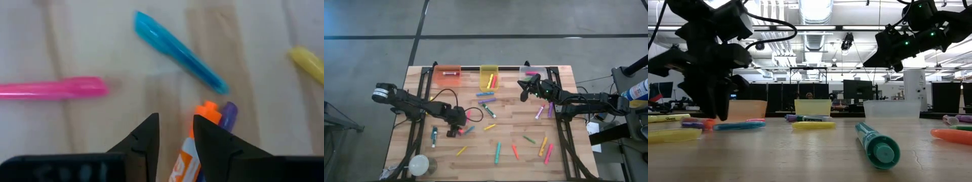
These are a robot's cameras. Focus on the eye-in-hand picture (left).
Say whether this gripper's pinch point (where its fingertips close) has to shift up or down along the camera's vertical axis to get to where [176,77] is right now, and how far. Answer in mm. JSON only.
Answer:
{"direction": "up", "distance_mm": 31}

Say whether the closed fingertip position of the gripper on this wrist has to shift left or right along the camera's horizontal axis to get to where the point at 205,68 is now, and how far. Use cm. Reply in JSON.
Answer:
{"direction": "right", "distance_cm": 2.2}

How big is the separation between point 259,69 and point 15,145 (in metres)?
0.192

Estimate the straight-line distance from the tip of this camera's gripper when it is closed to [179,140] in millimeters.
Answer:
23

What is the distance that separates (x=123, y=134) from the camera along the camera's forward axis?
0.121 metres

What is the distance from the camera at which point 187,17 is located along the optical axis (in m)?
0.130

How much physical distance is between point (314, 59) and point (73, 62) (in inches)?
7.48

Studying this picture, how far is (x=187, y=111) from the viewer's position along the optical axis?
12.7 centimetres

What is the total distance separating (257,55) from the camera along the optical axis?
0.443ft

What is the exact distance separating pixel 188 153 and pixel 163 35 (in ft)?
0.290

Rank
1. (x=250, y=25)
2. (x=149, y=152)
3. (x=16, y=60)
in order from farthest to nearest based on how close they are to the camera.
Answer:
(x=250, y=25), (x=16, y=60), (x=149, y=152)

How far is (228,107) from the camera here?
0.126 metres

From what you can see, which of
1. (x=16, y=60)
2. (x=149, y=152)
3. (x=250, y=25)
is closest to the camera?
(x=149, y=152)

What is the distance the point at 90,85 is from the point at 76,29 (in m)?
0.045

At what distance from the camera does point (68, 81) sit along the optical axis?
112 mm

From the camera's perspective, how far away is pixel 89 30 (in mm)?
121

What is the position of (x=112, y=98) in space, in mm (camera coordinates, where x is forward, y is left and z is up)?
(121, 37, -4)

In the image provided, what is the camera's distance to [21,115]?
0.373ft

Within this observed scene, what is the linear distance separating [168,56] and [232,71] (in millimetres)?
53

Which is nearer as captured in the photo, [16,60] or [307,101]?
[16,60]

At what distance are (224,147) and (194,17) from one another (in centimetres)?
10.5

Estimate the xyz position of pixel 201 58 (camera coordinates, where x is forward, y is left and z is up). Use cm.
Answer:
(13.0, -3.0, 2.7)

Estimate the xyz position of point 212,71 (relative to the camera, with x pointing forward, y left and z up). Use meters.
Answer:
(0.125, -0.038, 0.016)

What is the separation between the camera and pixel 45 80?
0.117m

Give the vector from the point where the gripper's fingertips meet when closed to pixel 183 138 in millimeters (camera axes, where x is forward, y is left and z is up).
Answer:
(16, -5, -16)

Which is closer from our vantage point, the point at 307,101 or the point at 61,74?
the point at 61,74
